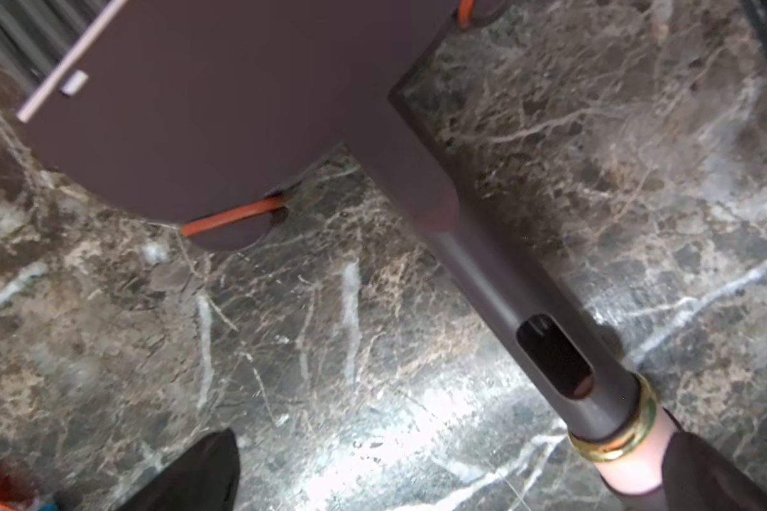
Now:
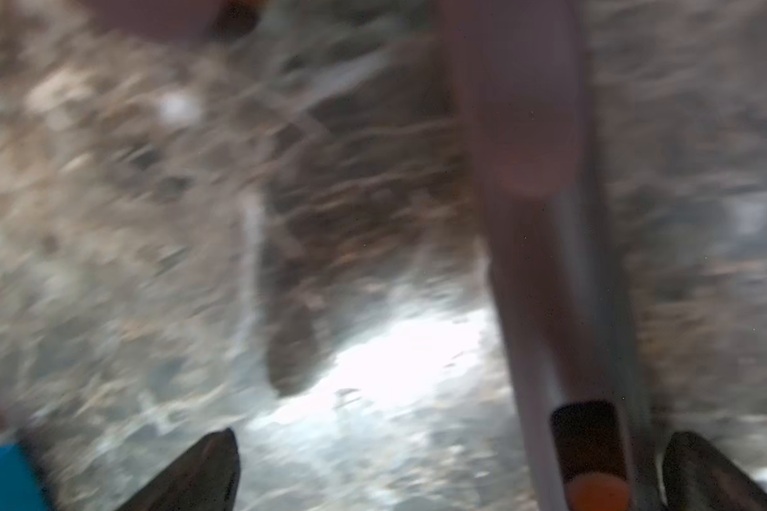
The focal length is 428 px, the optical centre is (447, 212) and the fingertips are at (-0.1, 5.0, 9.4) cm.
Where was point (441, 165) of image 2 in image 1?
[310, 259]
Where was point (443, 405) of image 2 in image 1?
[343, 412]
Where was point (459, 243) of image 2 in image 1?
[330, 302]
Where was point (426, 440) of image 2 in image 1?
[338, 440]
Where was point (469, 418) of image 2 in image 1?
[362, 419]
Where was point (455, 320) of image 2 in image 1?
[337, 352]
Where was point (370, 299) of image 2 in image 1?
[284, 348]
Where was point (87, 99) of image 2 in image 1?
[101, 255]
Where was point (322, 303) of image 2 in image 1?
[254, 357]
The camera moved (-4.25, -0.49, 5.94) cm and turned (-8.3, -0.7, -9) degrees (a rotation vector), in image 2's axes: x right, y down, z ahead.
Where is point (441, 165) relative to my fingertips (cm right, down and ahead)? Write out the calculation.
Match in image 1: (310, 259)
Lens distortion: small
Corrected for the turn = (310, 259) rotated by (8.3, 0.7, 9) degrees = (315, 176)
Disparity in x = 315 - 441 = -126 px
Pixels from centre = 315 - 447 = -132 px
Depth = (focal length * move right - pixels from centre * move ahead) / disparity = (428 * (-4.25) - (-132) * 5.94) / (-126) = (-1819 - (-784.08)) / (-126) = -1034.92 / (-126) = 8.2 cm
Right of the camera = (x - centre x) * depth / focal length = (441 - 447) * 8.2 / 428 = -0.1 cm
Down from the camera = (y - centre y) * depth / focal length = (165 - 212) * 8.2 / 428 = -0.9 cm
Offset = (right, down, depth) - fingertips = (-0.1, -0.9, 8.2) - (-0.1, 5.0, 9.4) = (0.0, -5.9, -1.2) cm
Between the fingers? no
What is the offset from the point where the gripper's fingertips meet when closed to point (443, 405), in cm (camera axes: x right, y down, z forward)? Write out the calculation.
Match in image 1: (343, 412)
Lens distortion: small
Corrected for the turn = (343, 412) rotated by (8.3, 0.7, 9) degrees = (330, 324)
Disparity in x = 330 - 443 = -113 px
Pixels from centre = 330 - 447 = -117 px
Depth = (focal length * move right - pixels from centre * move ahead) / disparity = (428 * (-4.25) - (-117) * 5.94) / (-113) = (-1819 - (-694.98)) / (-113) = -1124.02 / (-113) = 9.9 cm
Right of the camera: about -0.1 cm
Down from the camera: about 4.2 cm
Offset = (right, down, depth) - fingertips = (-0.1, 4.2, 9.9) - (-0.1, 5.0, 9.4) = (0.0, -0.8, 0.5) cm
Between the fingers? maybe
